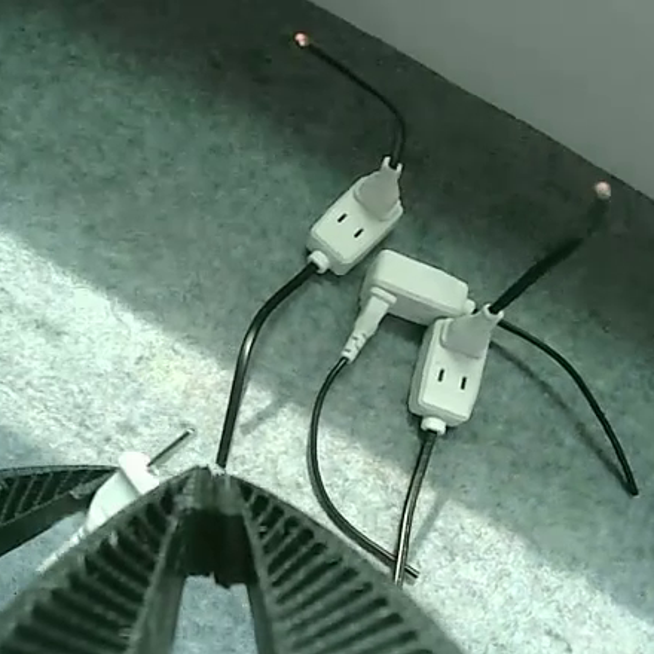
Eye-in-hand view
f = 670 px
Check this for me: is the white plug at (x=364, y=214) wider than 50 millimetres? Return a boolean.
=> false
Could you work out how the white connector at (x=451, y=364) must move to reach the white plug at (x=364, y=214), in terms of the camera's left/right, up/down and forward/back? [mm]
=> left 40 millimetres, up 78 millimetres and forward 17 millimetres
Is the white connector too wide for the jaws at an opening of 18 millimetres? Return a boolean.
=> true
